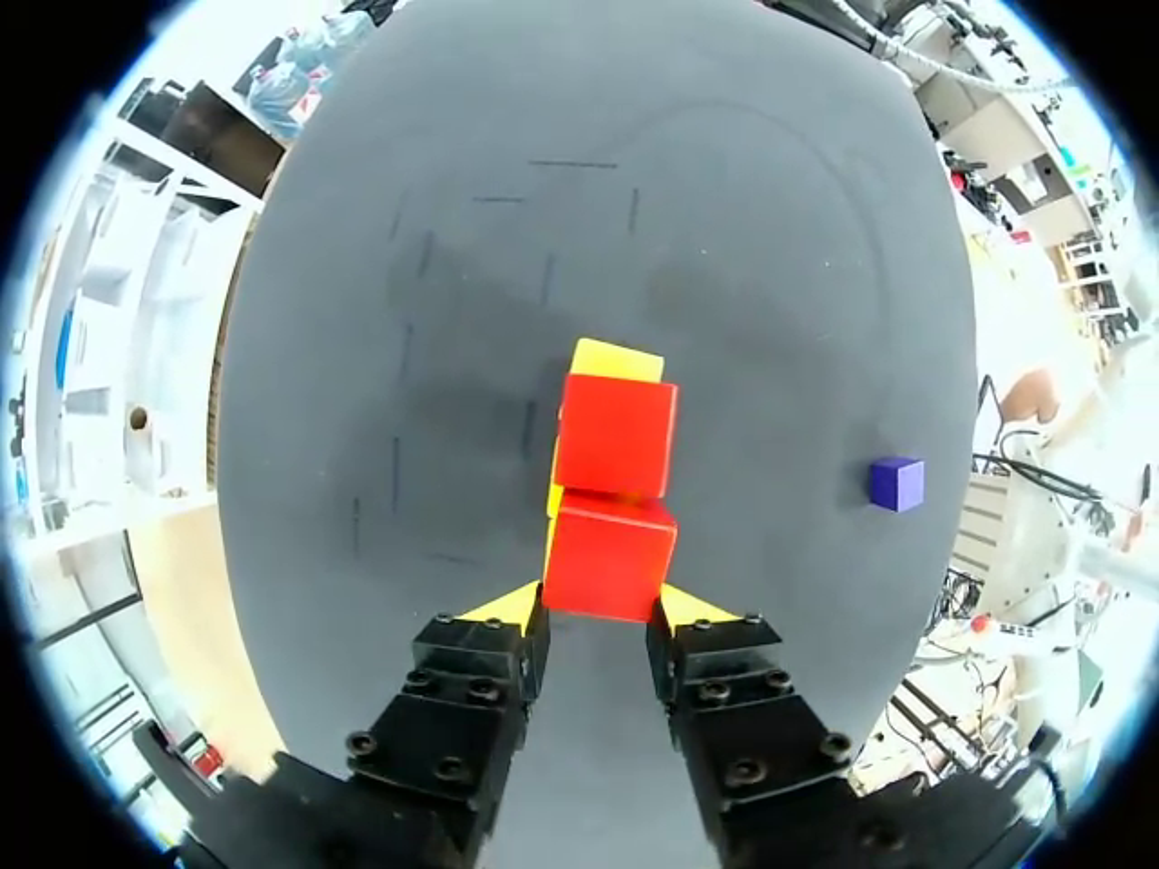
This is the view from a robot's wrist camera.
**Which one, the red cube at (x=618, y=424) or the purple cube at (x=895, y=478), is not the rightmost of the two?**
the red cube

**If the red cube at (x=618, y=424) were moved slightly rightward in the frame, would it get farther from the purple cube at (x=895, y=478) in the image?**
no

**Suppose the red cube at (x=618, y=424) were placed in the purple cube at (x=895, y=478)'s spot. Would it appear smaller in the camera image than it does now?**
yes

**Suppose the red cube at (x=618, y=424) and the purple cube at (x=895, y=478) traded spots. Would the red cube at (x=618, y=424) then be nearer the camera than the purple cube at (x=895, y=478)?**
no

